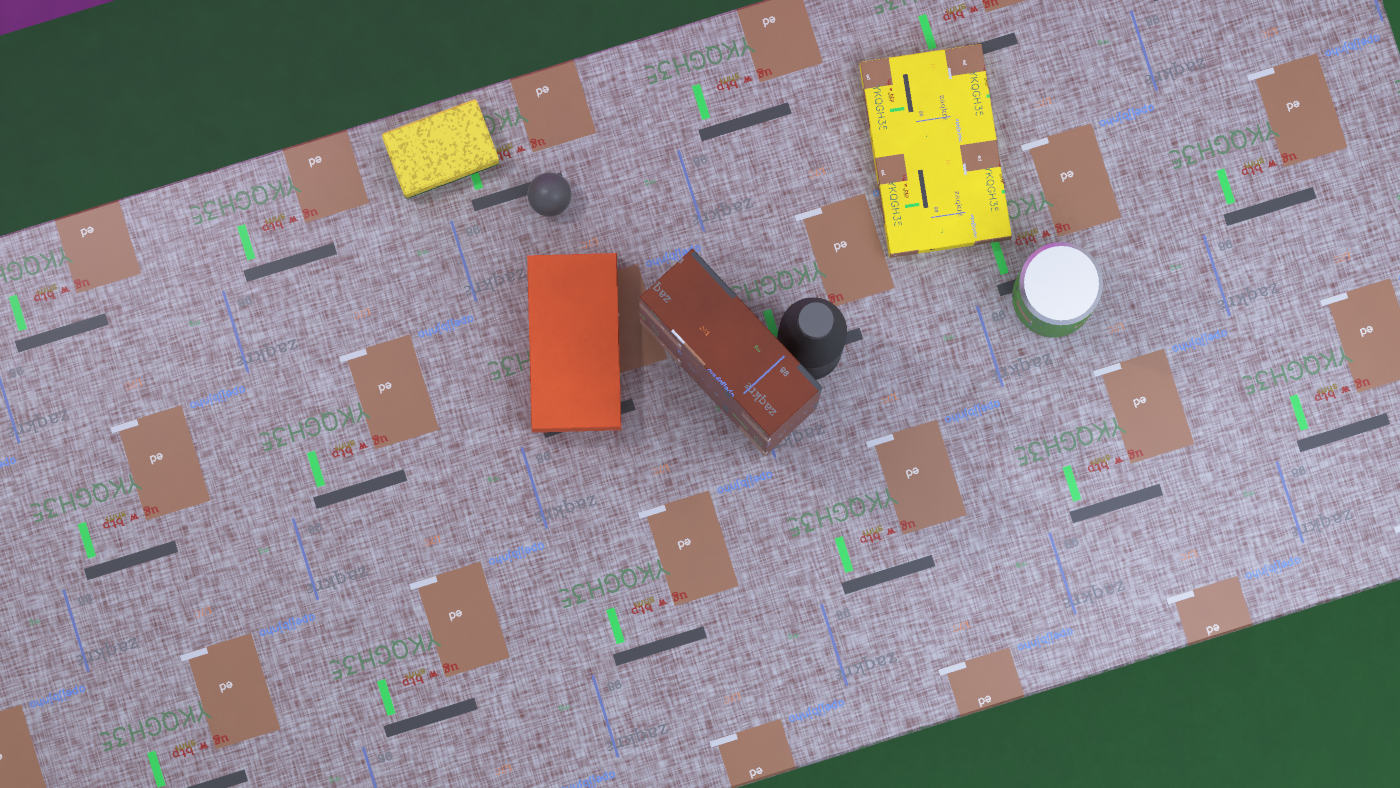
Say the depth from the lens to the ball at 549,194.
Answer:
around 17 feet
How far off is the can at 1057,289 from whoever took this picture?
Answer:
around 17 feet
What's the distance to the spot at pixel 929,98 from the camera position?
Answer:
around 17 feet
